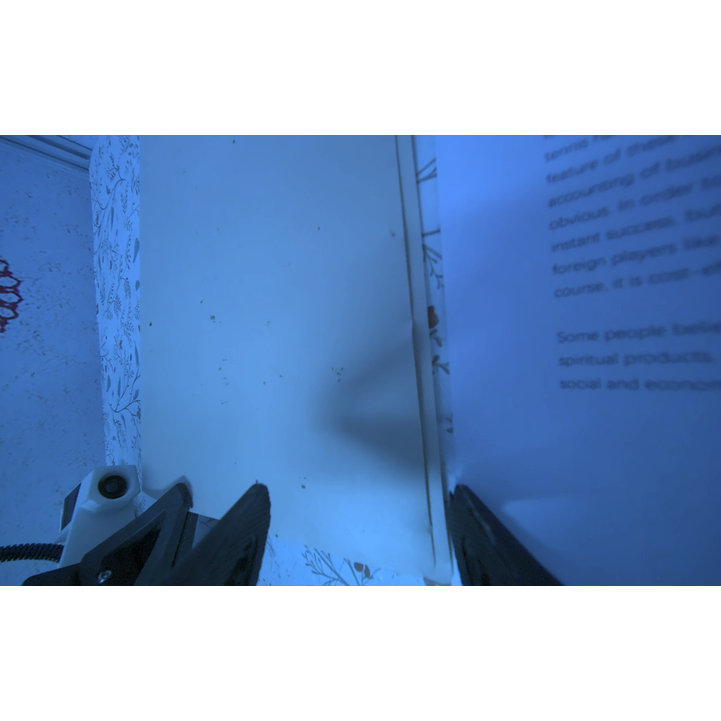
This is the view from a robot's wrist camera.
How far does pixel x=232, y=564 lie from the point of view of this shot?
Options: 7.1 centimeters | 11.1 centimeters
7.1 centimeters
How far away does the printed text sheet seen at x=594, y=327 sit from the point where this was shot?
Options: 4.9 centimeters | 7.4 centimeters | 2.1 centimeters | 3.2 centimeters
7.4 centimeters
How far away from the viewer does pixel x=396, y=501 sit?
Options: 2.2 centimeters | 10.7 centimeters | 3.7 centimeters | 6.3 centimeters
10.7 centimeters
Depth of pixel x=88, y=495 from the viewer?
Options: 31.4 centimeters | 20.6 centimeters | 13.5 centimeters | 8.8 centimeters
20.6 centimeters
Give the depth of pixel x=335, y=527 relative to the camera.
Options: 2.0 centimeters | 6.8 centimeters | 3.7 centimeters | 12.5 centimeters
12.5 centimeters
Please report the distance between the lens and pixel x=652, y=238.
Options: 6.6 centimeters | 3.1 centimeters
6.6 centimeters
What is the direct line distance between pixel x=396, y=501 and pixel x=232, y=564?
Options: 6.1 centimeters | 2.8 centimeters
6.1 centimeters
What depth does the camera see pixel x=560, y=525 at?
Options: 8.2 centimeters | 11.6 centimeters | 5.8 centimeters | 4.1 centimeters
8.2 centimeters
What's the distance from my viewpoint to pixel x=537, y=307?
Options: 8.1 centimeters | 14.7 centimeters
8.1 centimeters
